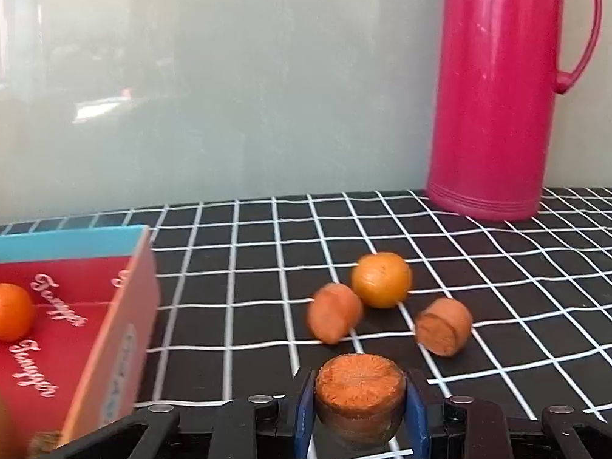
From this photo, how wide is the whole orange at 379,277? Tell me briefly.
4 cm

Looking at this photo, what's the depth of the box at 72,348? Tell me briefly.
Close to 24 cm.

